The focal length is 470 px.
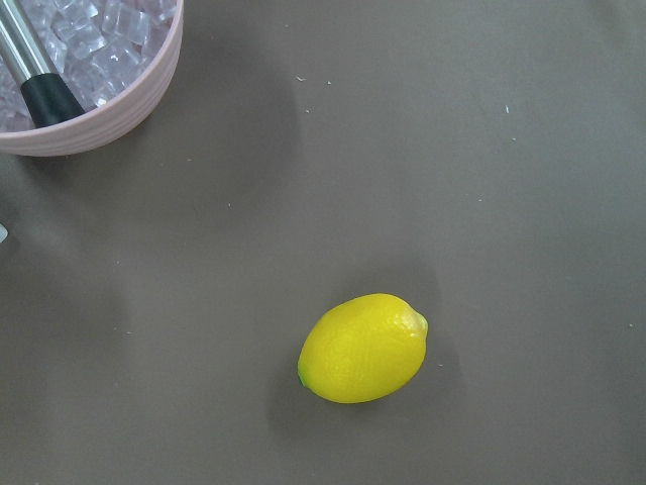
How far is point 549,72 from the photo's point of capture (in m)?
0.42

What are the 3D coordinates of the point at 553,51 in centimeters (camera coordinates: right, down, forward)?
(21.1, -17.8, 42.8)

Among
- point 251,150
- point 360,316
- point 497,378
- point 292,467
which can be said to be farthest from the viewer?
point 251,150

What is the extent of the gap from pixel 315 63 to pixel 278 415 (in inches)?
11.29

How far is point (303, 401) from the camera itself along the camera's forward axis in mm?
336

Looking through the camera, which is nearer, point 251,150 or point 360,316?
point 360,316

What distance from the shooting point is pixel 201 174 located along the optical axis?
0.37 m

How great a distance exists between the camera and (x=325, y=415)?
1.100 ft

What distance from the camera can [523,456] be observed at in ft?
1.12

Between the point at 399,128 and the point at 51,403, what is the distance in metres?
0.33

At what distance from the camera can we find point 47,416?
318 mm

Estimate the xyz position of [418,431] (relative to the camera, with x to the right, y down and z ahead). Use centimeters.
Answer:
(6.8, 13.5, 33.9)

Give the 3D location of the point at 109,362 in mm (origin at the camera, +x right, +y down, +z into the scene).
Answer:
(-151, 82, 330)

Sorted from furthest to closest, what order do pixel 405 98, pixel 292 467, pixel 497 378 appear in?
pixel 405 98, pixel 497 378, pixel 292 467

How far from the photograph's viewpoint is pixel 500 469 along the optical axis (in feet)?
1.11

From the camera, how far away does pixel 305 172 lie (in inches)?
14.88

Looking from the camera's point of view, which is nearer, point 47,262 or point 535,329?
point 47,262

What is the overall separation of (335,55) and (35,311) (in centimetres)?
31.1

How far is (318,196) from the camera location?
374 mm

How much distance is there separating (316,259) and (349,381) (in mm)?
103

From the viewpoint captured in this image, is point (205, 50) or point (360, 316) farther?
point (205, 50)

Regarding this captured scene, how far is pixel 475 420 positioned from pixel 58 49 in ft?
1.29

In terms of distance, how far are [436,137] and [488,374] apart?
19.4cm
